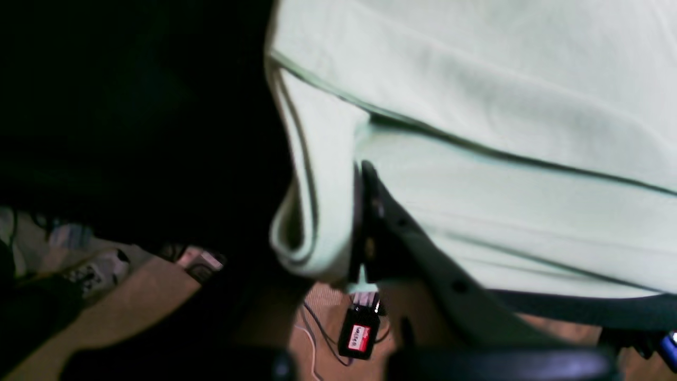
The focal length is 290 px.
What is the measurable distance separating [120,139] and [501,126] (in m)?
0.165

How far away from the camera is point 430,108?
12.7 cm

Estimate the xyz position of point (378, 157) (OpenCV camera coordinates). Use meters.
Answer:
(0.015, -0.016, 0.129)

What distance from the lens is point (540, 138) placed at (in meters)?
0.140

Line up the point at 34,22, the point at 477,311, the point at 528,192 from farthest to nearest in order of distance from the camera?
1. the point at 528,192
2. the point at 34,22
3. the point at 477,311

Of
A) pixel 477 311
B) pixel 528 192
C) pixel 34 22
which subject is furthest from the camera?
pixel 528 192

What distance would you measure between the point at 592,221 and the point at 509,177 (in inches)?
2.26

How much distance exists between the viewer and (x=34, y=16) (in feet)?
0.343

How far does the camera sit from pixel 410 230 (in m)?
0.081

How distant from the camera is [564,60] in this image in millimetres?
139

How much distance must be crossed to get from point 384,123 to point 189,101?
81mm

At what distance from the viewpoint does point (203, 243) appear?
0.126 m

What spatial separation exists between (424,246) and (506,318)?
0.081ft

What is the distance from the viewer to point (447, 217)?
138mm

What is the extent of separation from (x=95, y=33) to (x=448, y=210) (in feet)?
0.537

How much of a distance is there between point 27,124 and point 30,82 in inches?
0.62

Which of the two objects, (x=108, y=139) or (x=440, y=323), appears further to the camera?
(x=108, y=139)

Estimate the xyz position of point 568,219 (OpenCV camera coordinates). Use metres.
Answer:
(0.119, 0.014, 0.151)

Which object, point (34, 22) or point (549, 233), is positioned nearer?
point (34, 22)

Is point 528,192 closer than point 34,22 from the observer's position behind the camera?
No

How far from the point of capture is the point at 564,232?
151 mm

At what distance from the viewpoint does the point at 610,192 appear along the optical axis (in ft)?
0.500

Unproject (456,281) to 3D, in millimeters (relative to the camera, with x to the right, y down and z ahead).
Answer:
(25, 20, 64)
